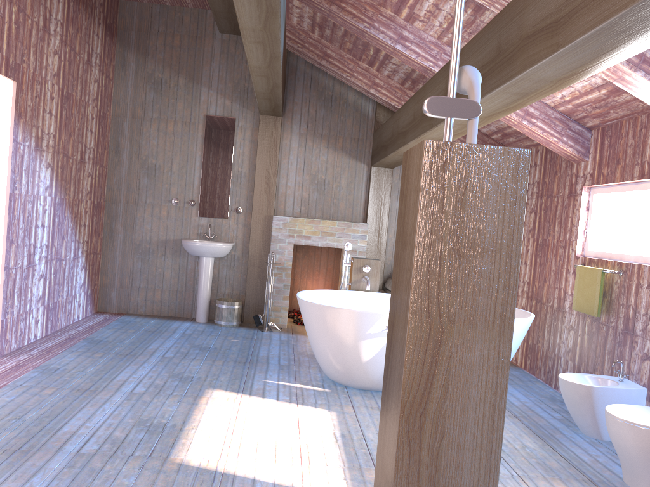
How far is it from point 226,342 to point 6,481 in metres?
3.13

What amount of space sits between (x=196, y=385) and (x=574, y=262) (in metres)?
3.22

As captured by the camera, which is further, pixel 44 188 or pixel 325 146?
pixel 325 146

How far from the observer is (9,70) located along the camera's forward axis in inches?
166

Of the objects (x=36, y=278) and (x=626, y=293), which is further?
(x=36, y=278)

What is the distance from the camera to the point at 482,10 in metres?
3.75

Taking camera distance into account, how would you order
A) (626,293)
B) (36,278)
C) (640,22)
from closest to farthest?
(640,22) < (626,293) < (36,278)

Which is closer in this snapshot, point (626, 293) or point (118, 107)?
point (626, 293)

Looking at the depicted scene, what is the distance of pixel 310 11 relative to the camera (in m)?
5.42

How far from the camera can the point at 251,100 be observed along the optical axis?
665cm

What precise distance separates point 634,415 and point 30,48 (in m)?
4.93

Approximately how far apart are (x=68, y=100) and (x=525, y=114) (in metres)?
4.14

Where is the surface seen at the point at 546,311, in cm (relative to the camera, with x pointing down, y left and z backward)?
(62, -203, -515)

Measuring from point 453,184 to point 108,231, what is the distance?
6.00 metres

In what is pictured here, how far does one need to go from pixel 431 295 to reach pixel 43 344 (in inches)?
180

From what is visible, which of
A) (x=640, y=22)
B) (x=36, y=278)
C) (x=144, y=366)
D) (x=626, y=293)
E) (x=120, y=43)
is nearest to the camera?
(x=640, y=22)

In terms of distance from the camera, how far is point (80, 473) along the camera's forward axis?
2.63m

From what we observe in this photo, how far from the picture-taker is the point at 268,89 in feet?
17.2

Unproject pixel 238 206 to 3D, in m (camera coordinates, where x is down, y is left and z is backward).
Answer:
(-0.44, 1.02, -6.70)

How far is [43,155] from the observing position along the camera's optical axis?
4.89 meters

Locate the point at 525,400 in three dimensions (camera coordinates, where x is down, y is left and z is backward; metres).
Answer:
(1.24, -1.58, -4.45)

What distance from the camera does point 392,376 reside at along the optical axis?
1459 mm

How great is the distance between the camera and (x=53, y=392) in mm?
3705
